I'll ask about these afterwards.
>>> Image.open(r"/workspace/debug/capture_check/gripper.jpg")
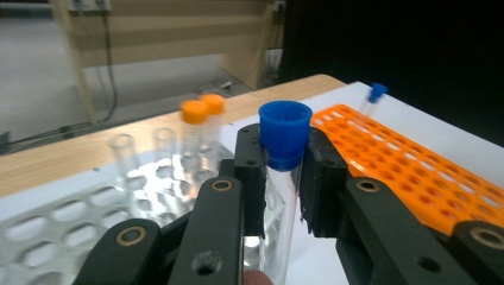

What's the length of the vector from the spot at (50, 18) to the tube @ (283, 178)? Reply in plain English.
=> My estimate is 158.9 inches.
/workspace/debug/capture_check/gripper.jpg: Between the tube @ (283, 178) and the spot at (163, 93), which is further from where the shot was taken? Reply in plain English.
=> That's the spot at (163, 93).
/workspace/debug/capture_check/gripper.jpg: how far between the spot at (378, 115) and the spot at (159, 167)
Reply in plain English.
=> Best guess: 16.6 inches.
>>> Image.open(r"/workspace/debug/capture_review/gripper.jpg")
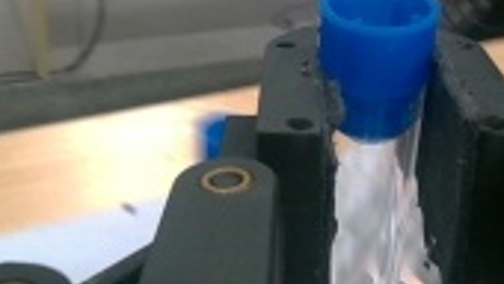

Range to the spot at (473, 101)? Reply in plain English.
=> Looks like 3.3 inches.
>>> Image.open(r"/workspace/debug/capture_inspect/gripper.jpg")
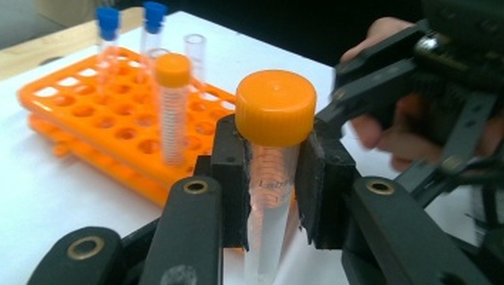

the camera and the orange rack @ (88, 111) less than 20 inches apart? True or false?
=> True.
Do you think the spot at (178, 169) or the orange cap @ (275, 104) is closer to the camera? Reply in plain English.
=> the orange cap @ (275, 104)
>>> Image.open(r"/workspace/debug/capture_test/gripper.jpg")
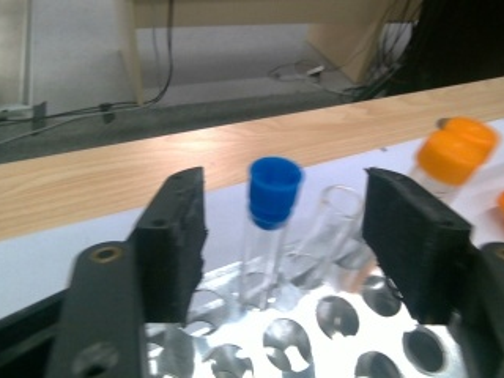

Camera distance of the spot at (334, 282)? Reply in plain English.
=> Estimated at 7.8 inches.
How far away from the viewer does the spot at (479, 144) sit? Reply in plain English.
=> It's 5.1 inches away.
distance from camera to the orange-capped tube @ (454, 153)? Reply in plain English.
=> 4.8 inches, roughly.
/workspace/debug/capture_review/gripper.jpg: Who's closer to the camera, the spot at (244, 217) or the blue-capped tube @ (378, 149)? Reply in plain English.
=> The spot at (244, 217) sits closer.
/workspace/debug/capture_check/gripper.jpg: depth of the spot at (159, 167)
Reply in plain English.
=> The depth is 12.4 inches.
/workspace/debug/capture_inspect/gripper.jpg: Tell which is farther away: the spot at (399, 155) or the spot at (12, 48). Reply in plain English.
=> The spot at (12, 48), I'd say.
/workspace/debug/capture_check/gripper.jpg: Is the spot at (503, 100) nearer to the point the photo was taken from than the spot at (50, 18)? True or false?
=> True.
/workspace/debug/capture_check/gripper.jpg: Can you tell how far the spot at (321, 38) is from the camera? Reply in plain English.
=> It's about 56.4 inches away.
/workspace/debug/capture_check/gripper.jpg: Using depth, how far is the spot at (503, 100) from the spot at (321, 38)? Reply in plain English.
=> Roughly 33.4 inches.
